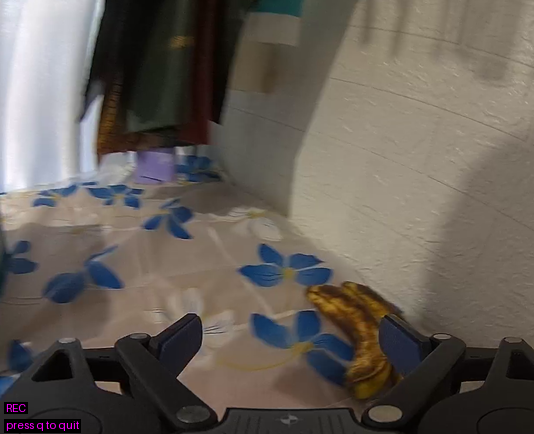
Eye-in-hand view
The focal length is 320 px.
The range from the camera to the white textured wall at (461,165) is 293 mm.
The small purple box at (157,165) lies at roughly 389 mm from the camera.
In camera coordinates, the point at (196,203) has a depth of 507 mm.
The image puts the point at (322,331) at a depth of 296 mm.
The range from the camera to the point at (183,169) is 592 mm.
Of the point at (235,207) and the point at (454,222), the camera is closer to the point at (454,222).
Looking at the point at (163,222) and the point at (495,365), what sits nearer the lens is the point at (495,365).
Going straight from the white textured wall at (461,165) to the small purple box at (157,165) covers 350 mm.
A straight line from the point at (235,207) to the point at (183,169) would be 157 mm long.
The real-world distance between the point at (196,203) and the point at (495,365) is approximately 479 mm.
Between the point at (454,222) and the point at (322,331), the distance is 181 mm.
